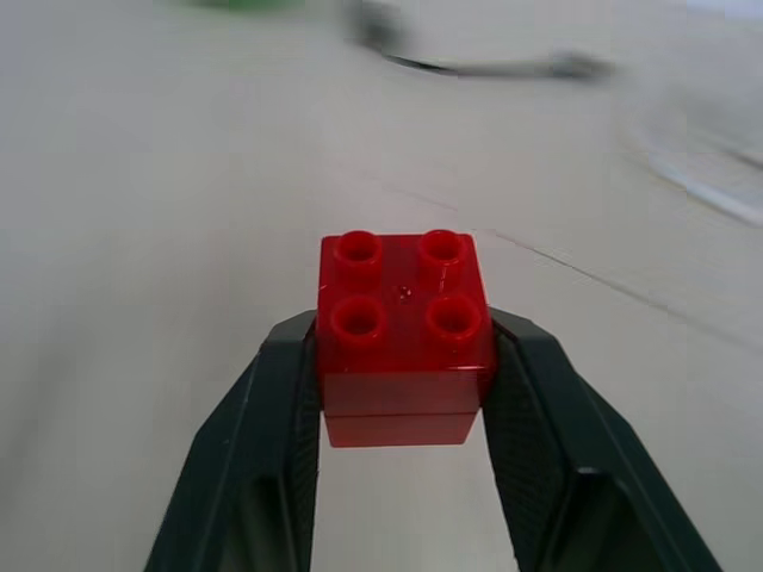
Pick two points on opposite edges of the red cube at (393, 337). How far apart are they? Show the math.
True span ≈ 3.0 cm
Endpoints: (317, 340), (493, 335)
Span in pixels = √((493 - 317)² + (340 - 335)²) = 176 px
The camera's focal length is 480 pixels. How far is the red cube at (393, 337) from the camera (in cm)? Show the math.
Depth = focal length · true span / span in pixels = 480 · 3.0 / 176 = 8.2 cm
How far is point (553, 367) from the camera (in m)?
0.07
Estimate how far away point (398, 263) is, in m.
0.09
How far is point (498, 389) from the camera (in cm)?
7.9
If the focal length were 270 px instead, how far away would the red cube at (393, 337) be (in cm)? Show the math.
Depth = focal length · true span / span in pixels = 270 · 3.0 / 176 = 4.6 cm
